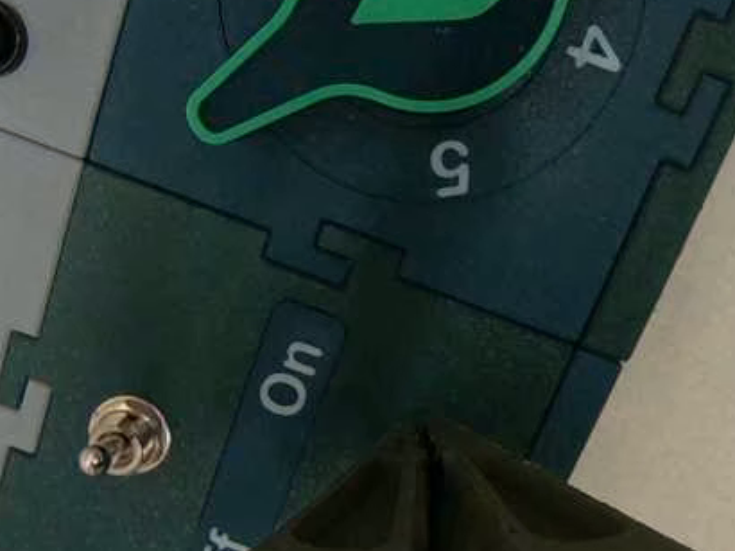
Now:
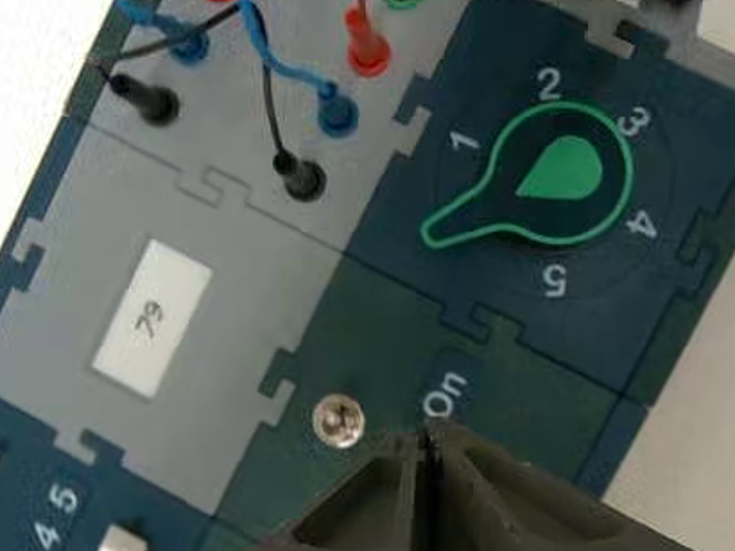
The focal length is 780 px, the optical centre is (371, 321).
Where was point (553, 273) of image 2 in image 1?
[446, 156]
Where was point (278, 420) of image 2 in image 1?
[36, 443]
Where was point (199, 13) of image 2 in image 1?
out of view
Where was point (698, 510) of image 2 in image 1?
[684, 431]
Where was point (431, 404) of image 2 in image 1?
[271, 394]
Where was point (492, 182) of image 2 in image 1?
[300, 9]
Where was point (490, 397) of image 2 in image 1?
[366, 373]
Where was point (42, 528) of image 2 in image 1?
out of view
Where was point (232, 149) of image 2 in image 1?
out of view
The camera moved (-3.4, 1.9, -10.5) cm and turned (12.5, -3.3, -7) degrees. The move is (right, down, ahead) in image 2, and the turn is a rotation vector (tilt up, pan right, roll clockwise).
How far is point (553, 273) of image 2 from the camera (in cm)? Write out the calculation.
Same point in image 1: (446, 156)
Lens distortion: small
With the camera's turn undone = (446, 156) rotated by (-12.5, 3.3, 7) degrees = (499, 341)
Disparity in y = 341 - 273 = 68 px
Pixels from centre = 341 - 321 = 20 px
Depth = (focal length * move down - pixels from centre * move ahead) / disparity = (780 * 1.9 - 20 * (-10.5)) / 68 = (1482 - (-210)) / 68 = 1692 / 68 = 24.9 cm
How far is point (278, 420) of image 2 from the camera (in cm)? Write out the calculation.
Same point in image 1: (36, 443)
Lens distortion: small
With the camera's turn undone = (36, 443) rotated by (-12.5, 3.3, 7) degrees = (48, 579)
Disparity in x = 48 - 278 = -230 px
Pixels from centre = 48 - 371 = -323 px
Depth = (focal length * move right - pixels from centre * move ahead) / disparity = (780 * (-3.4) - (-323) * (-10.5)) / (-230) = (-2652 - 3391.5) / (-230) = -6043.5 / (-230) = 26.3 cm
